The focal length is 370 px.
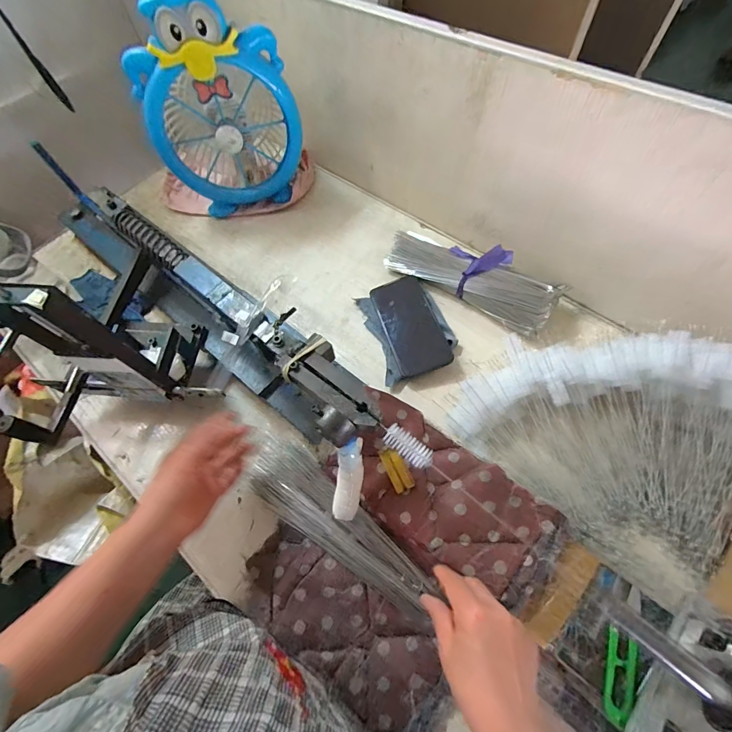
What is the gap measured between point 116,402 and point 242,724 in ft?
1.51

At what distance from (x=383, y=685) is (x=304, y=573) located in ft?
0.43

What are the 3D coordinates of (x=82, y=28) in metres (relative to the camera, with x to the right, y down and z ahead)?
(-0.548, -0.651, 0.715)

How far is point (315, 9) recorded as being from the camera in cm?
50.2

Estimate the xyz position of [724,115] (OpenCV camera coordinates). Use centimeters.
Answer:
(31.5, -22.0, 32.6)

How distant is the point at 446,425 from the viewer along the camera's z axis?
0.50 meters

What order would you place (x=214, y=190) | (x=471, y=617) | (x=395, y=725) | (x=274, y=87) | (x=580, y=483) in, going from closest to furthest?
(x=471, y=617)
(x=395, y=725)
(x=580, y=483)
(x=274, y=87)
(x=214, y=190)

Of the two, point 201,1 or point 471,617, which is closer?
point 471,617

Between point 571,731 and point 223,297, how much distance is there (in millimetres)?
557

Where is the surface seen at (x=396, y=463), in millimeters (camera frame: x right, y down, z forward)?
(34, 108, 411)

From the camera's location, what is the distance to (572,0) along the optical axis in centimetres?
90.6

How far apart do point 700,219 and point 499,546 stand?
15.66 inches

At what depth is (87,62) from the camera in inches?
29.83

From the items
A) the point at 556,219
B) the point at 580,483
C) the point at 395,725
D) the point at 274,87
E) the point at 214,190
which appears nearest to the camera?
the point at 395,725

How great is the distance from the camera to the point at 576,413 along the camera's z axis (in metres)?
0.46

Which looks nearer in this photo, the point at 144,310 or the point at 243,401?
the point at 243,401

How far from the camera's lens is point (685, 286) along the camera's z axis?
439mm

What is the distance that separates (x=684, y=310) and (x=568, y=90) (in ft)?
0.95

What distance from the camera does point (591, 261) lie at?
0.49m

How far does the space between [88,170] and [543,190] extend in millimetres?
1073

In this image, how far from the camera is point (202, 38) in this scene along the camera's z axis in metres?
0.47

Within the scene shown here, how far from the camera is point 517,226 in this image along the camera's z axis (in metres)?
0.54
